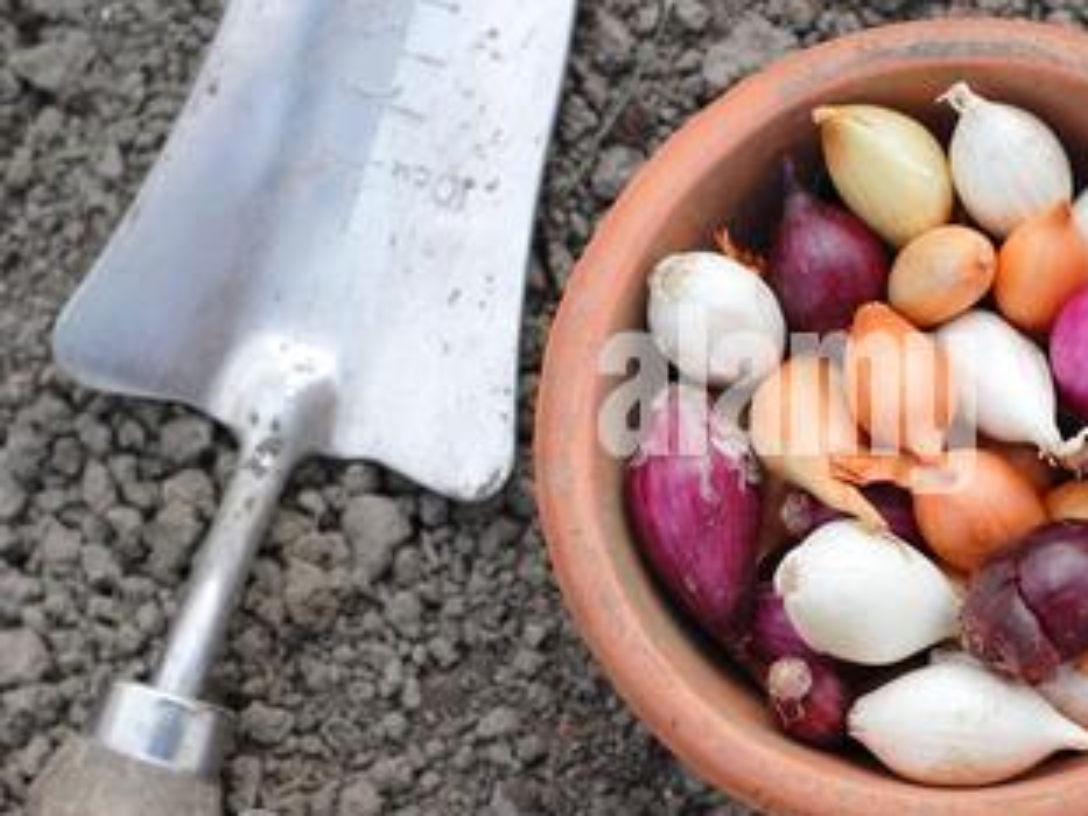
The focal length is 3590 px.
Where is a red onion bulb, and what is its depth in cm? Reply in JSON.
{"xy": [697, 506], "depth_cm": 60.7}
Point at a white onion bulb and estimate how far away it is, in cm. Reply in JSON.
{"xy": [963, 726], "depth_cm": 59.3}
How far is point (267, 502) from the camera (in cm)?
67.5
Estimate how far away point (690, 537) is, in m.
0.608
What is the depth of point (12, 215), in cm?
70.6
